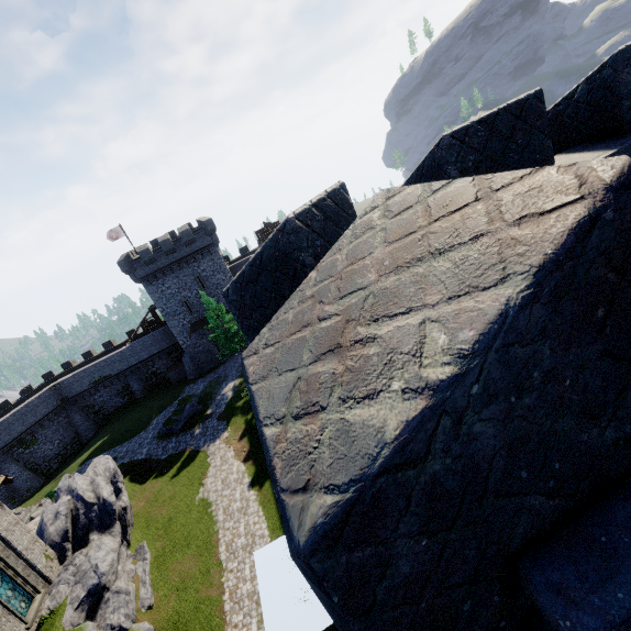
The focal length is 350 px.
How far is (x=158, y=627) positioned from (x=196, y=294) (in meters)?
32.1

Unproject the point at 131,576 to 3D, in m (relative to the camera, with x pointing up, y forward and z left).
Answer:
(-14.67, 19.80, 10.41)

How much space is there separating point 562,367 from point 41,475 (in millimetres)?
56950

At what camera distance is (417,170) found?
4410 mm

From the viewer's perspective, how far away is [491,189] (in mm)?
1237

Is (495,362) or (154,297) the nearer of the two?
(495,362)

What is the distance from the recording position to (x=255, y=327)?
382 centimetres

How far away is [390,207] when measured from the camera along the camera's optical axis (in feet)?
5.91

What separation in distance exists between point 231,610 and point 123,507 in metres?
9.85

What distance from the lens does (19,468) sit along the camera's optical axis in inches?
1565

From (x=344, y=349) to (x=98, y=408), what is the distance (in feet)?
183

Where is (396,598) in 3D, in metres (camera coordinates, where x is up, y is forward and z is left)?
(-0.79, 1.02, -0.22)

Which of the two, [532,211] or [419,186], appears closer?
[532,211]

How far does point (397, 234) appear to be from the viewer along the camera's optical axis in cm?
156

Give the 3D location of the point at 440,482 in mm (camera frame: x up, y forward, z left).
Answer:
(-435, 950, -324)

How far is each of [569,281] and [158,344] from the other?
166 feet

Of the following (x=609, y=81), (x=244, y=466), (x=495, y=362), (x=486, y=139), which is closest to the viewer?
(x=495, y=362)

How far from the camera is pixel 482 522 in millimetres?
1043

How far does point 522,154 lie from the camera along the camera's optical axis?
4.07m

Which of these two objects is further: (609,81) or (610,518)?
(609,81)

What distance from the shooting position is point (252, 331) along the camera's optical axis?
12.7ft

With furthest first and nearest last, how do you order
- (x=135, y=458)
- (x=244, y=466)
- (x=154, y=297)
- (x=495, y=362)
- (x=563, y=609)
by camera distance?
(x=154, y=297)
(x=135, y=458)
(x=244, y=466)
(x=563, y=609)
(x=495, y=362)

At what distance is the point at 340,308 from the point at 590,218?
88cm
